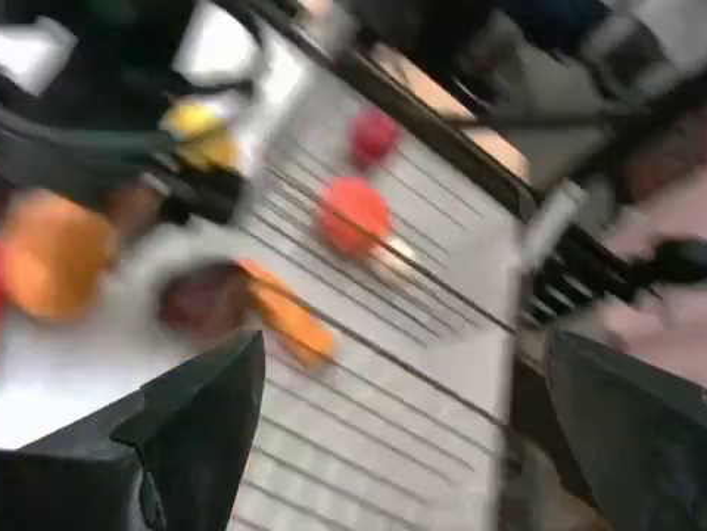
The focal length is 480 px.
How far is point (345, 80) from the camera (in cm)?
69.0
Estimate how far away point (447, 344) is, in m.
0.56
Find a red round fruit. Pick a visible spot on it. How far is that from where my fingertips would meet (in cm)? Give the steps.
Where the fingertips would meet: pixel (405, 354), depth ~ 11.0 cm
Red round fruit: pixel (374, 132), depth ~ 57.6 cm
Forward = object depth - fingertip depth = 57.6 - 11.0 = 46.6 cm
Right of the fingertips ~ 0.7 cm
Down from the fingertips ~ -18.6 cm
Distance = sqrt(forward**2 + right**2 + down**2) = sqrt(46.6**2 + 0.7**2 + (-18.6)**2) = 50.2 cm
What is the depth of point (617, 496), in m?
0.08
